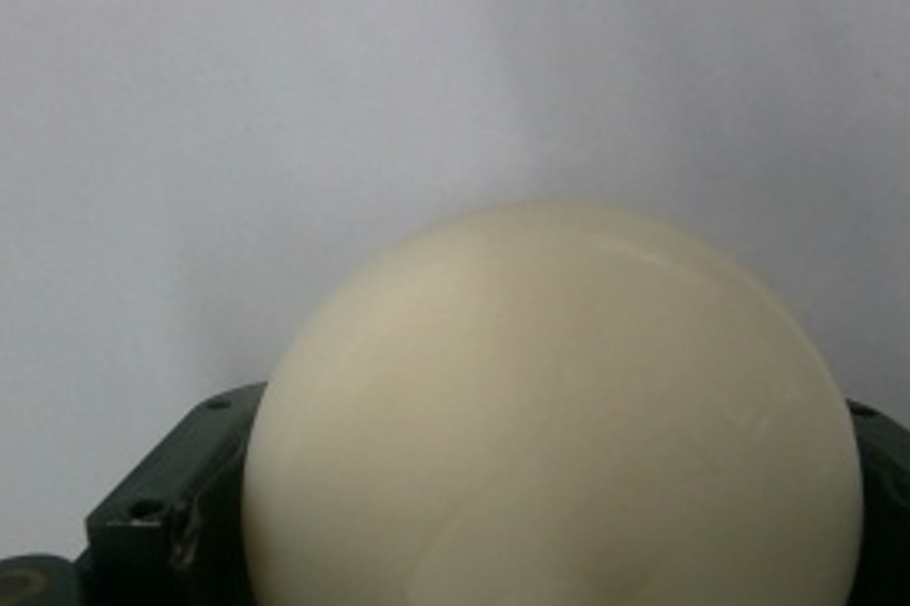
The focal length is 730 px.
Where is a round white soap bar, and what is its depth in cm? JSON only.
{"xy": [550, 490], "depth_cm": 6.1}
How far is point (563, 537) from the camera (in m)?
0.061
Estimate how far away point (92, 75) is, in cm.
10.6
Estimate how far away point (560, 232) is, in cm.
6.6
